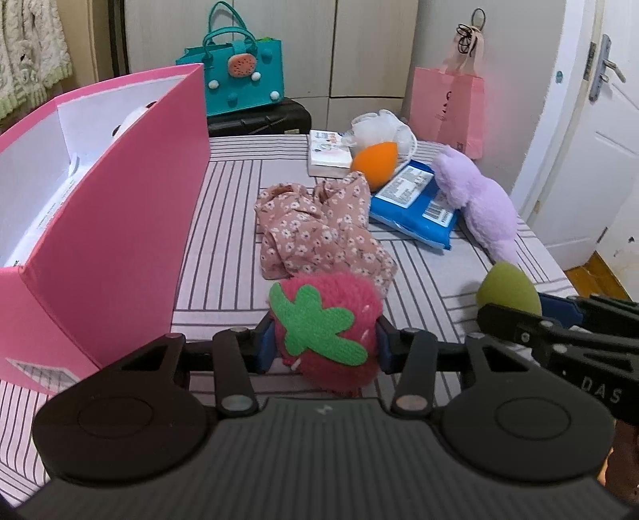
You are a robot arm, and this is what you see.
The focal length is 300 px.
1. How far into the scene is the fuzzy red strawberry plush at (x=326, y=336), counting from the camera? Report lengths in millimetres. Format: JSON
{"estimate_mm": 129}
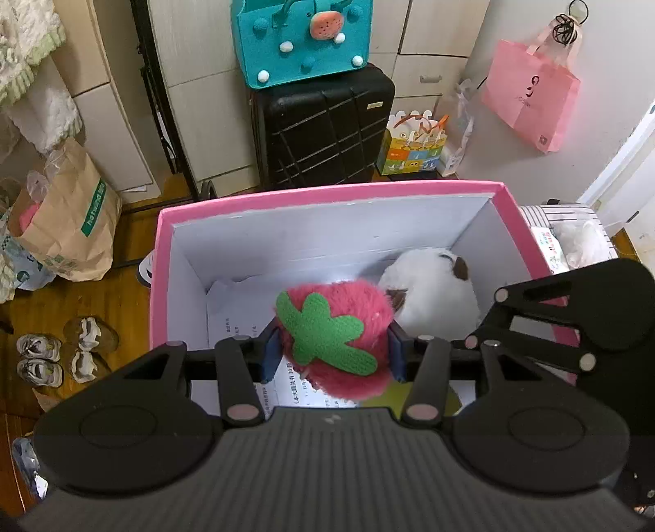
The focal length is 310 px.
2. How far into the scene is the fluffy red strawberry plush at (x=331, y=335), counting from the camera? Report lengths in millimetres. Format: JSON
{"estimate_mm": 131}
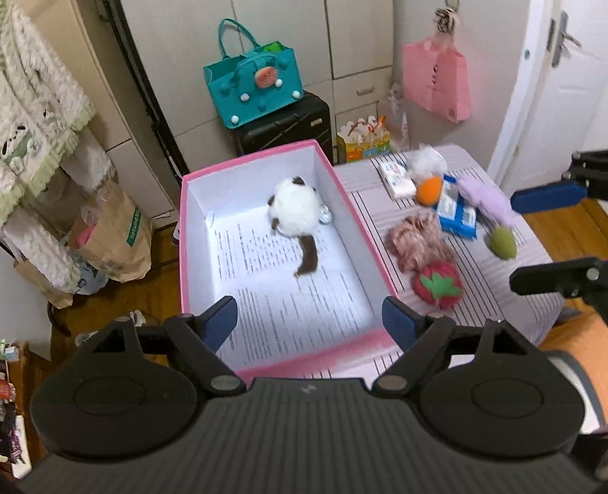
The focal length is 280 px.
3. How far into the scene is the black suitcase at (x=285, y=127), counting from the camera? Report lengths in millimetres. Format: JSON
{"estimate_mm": 910}
